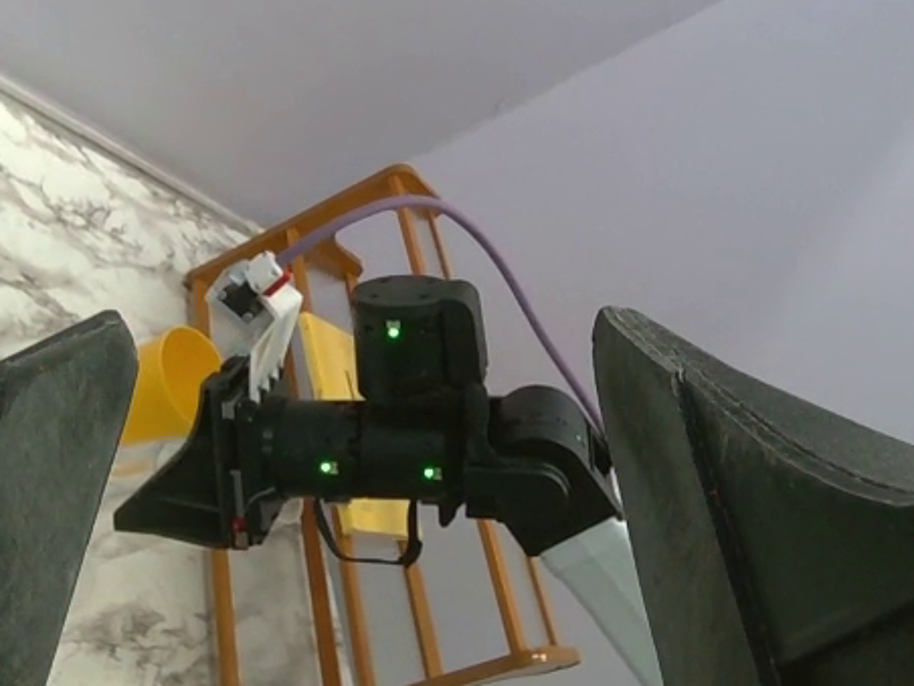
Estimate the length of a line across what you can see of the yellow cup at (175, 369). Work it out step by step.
Physical size ≈ 8.4 cm
Endpoints: (163, 437), (184, 328)
Apparent size = √((184 - 163)² + (437 - 328)²) = 111 px
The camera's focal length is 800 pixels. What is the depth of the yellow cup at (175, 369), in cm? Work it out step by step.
Depth = focal length · physical size / apparent size = 800 · 8.4 / 111 = 60.5 cm
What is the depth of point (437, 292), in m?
0.43
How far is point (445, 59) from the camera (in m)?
0.98
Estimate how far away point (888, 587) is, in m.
0.06
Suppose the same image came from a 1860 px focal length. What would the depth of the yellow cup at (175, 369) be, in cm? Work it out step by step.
Depth = focal length · physical size / apparent size = 1860 · 8.4 / 111 = 140.8 cm
